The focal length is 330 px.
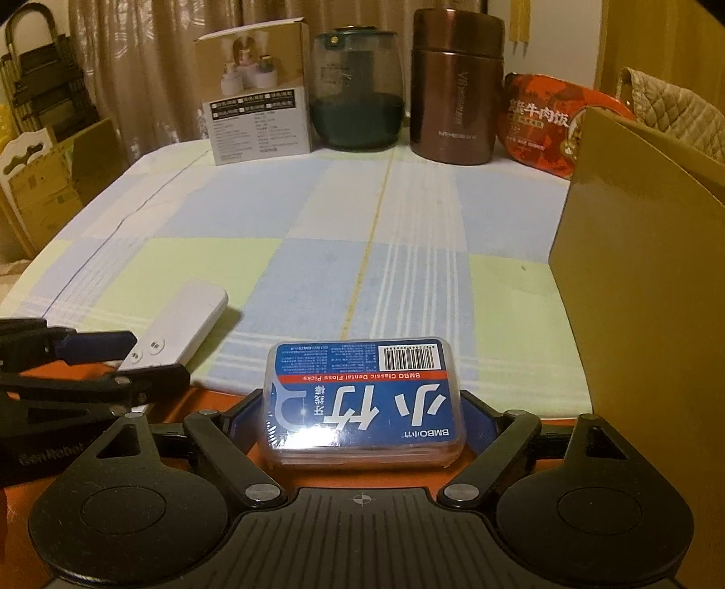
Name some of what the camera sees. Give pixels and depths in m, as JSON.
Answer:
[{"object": "floss box", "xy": [363, 398], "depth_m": 0.120}]

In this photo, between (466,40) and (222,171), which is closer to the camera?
(466,40)

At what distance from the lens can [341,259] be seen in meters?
0.244

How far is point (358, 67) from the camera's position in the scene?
1.044 ft

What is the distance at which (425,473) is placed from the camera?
0.123m

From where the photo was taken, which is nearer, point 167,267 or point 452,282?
point 452,282

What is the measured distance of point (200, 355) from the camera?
18.7cm

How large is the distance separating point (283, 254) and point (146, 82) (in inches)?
60.28

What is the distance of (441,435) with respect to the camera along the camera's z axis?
11.0 centimetres

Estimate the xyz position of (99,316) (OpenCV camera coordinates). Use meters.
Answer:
(-0.209, 0.003, 0.213)

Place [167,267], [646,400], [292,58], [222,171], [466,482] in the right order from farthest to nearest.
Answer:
[222,171] → [292,58] → [167,267] → [646,400] → [466,482]

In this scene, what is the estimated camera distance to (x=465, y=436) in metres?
0.112

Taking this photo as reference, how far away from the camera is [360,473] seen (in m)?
0.124

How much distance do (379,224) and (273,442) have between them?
20.9cm

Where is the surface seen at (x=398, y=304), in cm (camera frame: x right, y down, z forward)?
(2.4, -0.5, 21.1)

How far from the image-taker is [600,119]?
0.135 meters

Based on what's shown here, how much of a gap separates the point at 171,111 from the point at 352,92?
132.7 cm

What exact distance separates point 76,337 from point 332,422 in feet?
0.504
